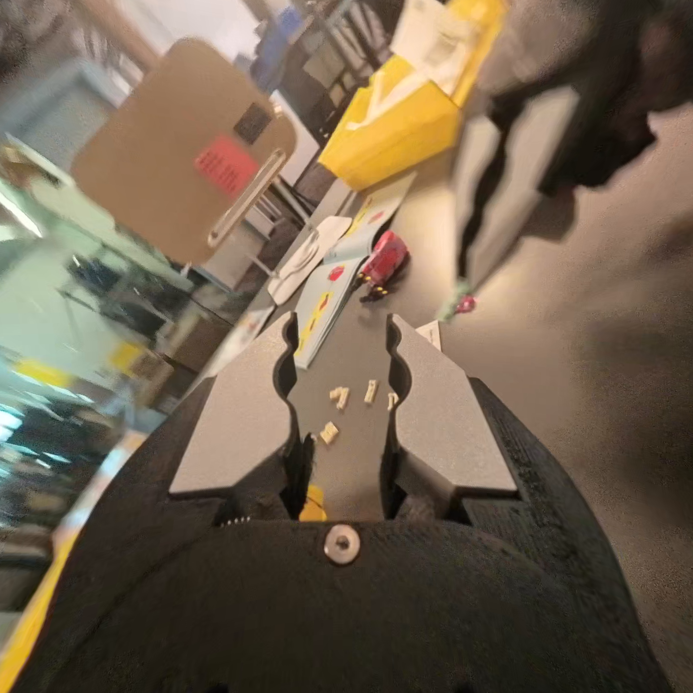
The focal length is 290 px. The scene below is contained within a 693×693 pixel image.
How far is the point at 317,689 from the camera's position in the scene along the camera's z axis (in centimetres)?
3.7

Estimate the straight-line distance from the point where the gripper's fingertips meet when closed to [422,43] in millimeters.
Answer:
609

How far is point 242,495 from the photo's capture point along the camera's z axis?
6.2 centimetres

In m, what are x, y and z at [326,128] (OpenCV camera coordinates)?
(-0.171, -1.834, 2.443)

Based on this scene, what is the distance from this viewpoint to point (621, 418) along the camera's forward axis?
6.16 inches

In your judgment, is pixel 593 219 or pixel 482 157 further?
pixel 593 219

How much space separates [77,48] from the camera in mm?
2883

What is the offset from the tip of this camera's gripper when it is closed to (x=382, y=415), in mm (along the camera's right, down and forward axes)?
(33, 77, 111)

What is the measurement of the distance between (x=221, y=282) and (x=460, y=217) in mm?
4221

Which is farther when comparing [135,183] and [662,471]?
[135,183]

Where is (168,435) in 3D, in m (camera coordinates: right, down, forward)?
(-0.045, 0.023, 0.074)

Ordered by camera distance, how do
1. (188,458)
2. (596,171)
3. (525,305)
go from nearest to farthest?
(188,458)
(596,171)
(525,305)

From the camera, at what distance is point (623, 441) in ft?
0.495

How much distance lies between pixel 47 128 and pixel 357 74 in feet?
12.576

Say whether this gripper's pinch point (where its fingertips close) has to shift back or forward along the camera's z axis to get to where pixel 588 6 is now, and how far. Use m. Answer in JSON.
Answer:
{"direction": "back", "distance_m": 0.027}

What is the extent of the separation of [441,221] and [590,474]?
12.31 inches

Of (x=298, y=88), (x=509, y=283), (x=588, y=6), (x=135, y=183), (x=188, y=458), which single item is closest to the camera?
(x=188, y=458)

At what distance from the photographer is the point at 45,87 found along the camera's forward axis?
2.757 metres

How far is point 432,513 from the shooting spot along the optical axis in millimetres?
62

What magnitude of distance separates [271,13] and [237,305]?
248.8 cm

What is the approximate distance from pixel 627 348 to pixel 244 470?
0.218m

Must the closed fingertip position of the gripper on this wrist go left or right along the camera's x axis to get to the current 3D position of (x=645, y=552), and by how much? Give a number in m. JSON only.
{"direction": "right", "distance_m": 0.131}

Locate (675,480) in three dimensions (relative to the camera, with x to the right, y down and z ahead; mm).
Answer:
(150, 62, 133)

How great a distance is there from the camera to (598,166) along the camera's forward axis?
16.0 cm

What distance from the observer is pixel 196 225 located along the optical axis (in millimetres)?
510

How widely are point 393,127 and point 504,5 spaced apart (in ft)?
0.746

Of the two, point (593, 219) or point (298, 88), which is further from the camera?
point (298, 88)
